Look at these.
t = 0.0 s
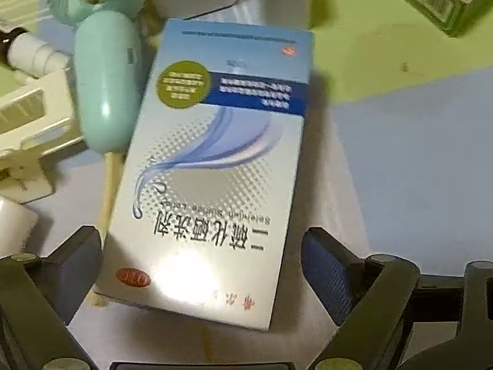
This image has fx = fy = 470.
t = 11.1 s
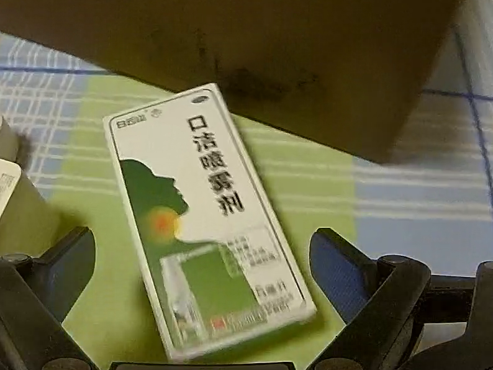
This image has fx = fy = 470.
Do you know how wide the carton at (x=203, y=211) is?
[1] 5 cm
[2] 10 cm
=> 1
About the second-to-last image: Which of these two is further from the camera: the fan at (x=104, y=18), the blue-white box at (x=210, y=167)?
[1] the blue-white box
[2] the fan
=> 2
